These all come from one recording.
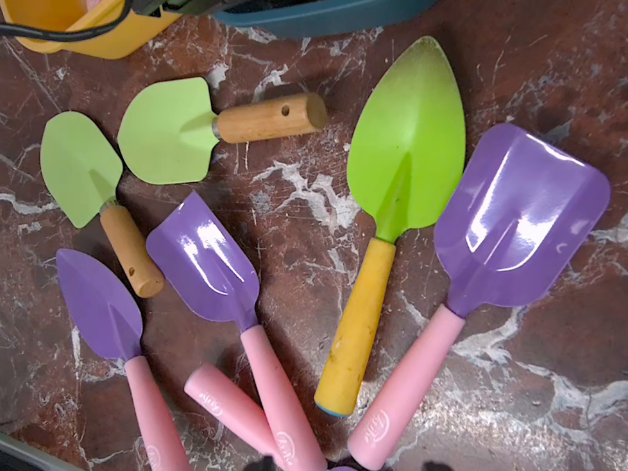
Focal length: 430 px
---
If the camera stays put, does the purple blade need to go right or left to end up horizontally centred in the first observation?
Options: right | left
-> left
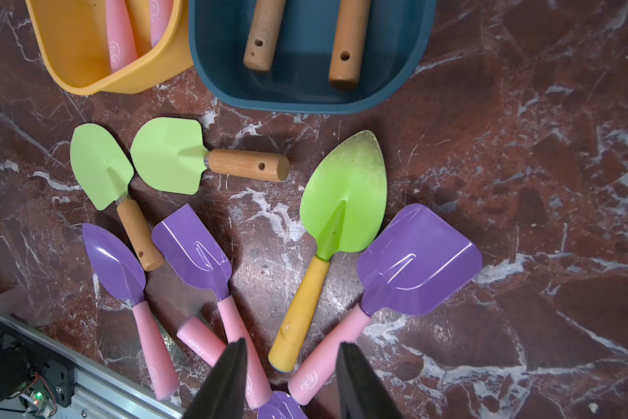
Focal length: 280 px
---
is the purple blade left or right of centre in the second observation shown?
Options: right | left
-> left
